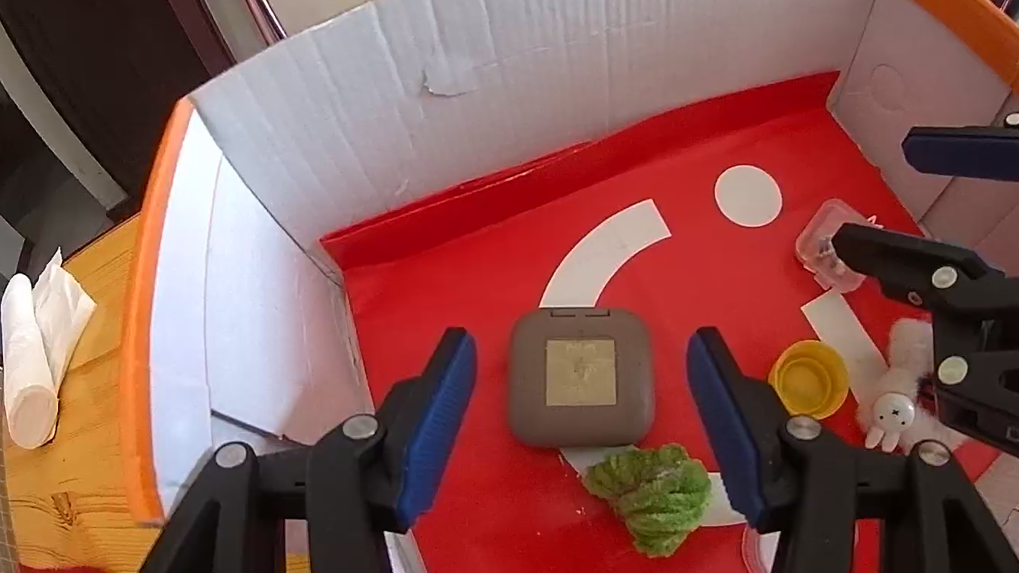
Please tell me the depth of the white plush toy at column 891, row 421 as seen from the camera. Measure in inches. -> 4.9 inches or so.
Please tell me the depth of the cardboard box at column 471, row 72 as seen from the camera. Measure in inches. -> 5.6 inches or so.
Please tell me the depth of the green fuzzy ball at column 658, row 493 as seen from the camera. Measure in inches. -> 4.6 inches or so.
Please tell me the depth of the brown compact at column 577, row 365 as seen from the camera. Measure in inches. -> 5.7 inches or so.
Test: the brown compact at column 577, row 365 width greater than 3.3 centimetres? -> Yes
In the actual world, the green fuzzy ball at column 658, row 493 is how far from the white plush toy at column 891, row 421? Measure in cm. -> I'd say 8.7 centimetres.
